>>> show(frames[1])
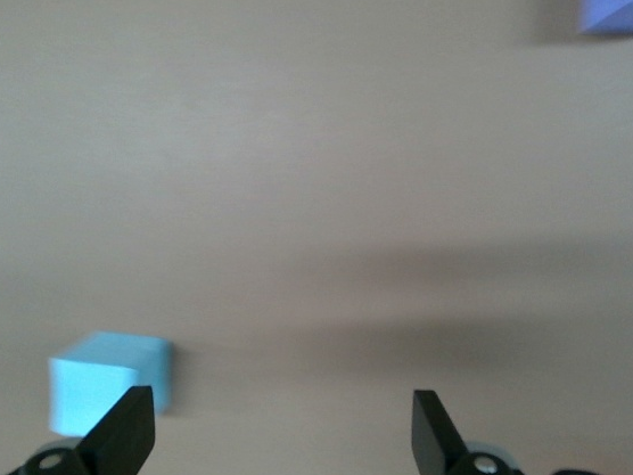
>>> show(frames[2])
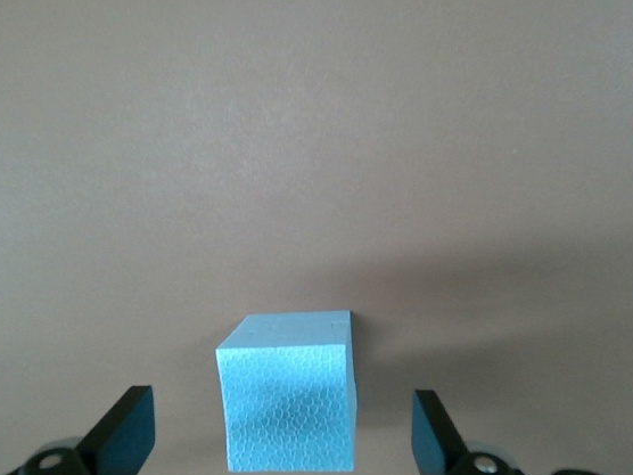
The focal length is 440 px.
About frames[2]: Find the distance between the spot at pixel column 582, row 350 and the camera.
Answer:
24.3 cm
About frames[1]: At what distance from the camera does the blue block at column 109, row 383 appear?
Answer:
31.8 cm
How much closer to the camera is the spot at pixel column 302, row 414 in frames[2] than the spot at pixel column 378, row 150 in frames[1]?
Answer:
15.4 cm
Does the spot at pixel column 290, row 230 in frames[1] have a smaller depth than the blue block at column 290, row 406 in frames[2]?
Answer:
no
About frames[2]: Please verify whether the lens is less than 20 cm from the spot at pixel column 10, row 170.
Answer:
no
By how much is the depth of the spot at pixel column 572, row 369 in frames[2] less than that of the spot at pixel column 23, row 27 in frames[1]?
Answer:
10.7 cm
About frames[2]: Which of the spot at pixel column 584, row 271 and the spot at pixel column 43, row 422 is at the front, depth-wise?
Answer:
the spot at pixel column 584, row 271
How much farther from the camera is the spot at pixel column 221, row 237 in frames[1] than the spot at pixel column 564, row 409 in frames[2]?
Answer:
11.7 cm
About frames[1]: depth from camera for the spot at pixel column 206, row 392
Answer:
38.2 cm
